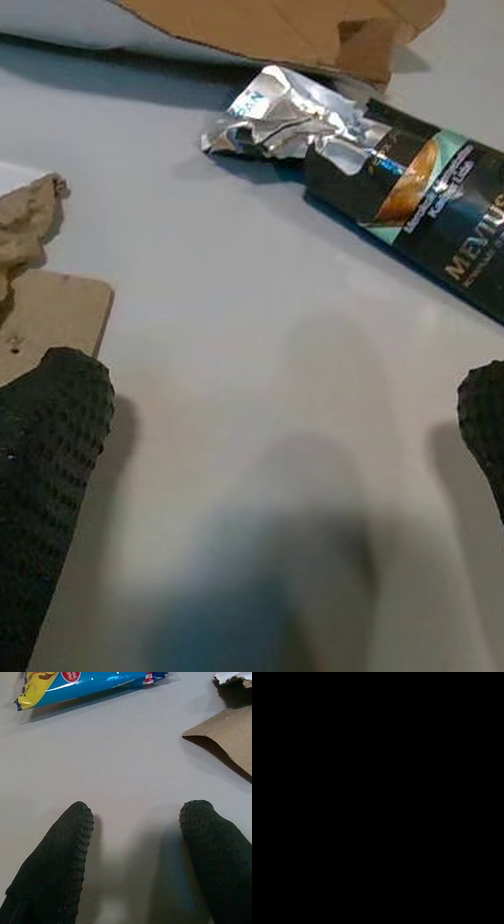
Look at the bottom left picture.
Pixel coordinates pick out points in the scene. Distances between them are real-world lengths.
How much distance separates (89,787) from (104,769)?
0.055ft

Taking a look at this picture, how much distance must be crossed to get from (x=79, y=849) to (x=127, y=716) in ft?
0.417

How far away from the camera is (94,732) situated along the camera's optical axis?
0.169 metres

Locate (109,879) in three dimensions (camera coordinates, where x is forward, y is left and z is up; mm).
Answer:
(97, 8, -37)

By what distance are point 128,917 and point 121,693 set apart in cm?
18.6

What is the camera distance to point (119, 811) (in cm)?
11.7

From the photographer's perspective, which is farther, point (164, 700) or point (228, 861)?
point (164, 700)

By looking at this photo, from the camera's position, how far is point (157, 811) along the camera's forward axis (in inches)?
4.44

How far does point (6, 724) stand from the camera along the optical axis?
0.211 m

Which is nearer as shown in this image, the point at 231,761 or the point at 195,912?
the point at 195,912

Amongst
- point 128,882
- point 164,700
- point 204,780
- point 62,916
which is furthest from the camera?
point 164,700

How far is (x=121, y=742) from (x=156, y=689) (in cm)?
7.7

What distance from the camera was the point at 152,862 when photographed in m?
0.098

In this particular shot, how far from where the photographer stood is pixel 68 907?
68 millimetres

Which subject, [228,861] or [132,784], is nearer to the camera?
[228,861]

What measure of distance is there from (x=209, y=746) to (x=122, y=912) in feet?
0.345

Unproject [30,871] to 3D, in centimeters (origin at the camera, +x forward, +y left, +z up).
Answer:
(6.1, 2.8, -2.2)

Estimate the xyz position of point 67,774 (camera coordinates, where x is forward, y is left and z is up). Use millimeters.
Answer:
(144, 40, 16)

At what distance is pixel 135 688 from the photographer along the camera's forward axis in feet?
0.659

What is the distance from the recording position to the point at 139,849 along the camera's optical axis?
103mm

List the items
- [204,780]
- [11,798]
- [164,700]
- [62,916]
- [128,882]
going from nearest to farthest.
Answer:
1. [62,916]
2. [128,882]
3. [204,780]
4. [11,798]
5. [164,700]

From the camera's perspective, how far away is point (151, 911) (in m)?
0.086

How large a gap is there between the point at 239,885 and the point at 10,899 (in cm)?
6.3
